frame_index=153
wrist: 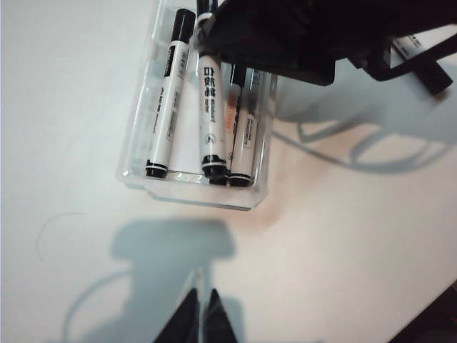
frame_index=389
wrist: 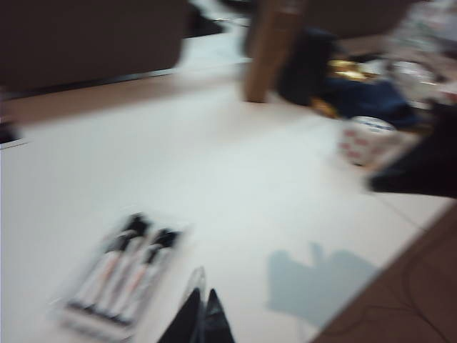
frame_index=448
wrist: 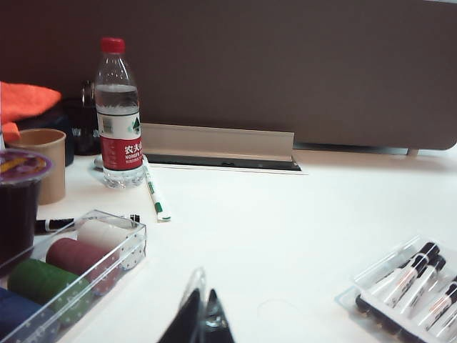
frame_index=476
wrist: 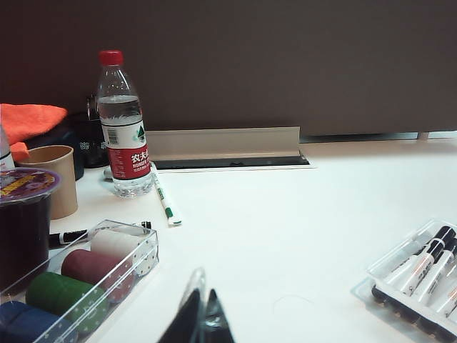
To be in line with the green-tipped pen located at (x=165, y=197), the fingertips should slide 105 millimetres left.
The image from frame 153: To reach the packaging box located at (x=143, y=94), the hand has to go left.
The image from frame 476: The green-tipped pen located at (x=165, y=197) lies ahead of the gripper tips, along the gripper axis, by 371 millimetres.
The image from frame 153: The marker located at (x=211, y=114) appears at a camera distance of 217 millimetres.
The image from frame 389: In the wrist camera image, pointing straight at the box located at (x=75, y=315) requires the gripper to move down.
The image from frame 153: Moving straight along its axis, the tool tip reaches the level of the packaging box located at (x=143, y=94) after 196 millimetres.
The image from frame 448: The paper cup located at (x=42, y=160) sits 303 millimetres from the gripper's fingertips.
